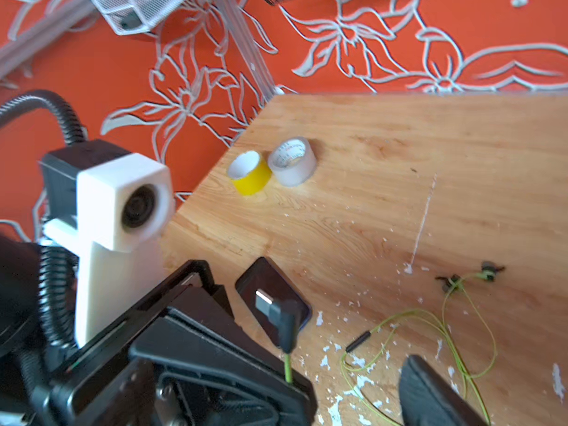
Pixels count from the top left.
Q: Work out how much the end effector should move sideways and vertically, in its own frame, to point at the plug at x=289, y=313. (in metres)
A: right by 0.004 and down by 0.024
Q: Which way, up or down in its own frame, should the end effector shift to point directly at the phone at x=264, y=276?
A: down
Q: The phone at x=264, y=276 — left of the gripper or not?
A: Yes
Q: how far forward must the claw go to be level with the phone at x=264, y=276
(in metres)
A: 0.360
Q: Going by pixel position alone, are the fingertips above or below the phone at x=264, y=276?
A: Below
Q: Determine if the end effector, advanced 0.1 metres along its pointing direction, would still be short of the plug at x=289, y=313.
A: No
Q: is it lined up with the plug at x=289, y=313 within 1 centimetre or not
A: No
